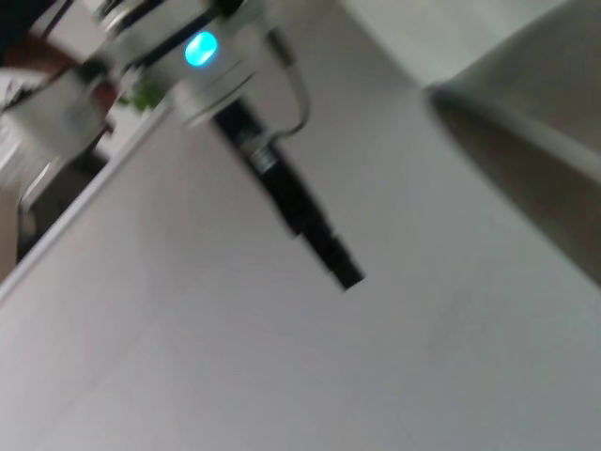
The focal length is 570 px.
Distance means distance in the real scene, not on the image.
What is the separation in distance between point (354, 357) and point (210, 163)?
40.0 cm

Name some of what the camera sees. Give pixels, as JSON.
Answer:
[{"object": "bowl", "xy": [526, 160]}]

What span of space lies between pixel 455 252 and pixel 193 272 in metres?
0.40

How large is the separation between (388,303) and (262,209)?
0.805ft

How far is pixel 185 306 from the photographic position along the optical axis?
2.877ft

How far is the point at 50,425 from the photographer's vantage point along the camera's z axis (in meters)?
0.96

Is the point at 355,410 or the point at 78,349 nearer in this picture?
the point at 355,410

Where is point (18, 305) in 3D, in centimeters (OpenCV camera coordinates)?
(-51.7, 14.6, 108.3)

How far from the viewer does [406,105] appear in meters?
0.77

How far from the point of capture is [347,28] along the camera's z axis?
0.85 metres

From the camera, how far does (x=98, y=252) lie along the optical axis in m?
1.01

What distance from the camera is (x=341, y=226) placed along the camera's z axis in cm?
77.3

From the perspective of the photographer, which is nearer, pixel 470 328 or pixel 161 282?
pixel 470 328

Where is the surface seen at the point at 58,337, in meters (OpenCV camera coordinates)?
(-0.409, 0.191, 1.002)

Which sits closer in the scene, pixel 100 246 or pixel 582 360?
pixel 582 360

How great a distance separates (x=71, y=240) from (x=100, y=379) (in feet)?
0.89

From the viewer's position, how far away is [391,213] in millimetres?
740

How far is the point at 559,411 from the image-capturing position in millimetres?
589
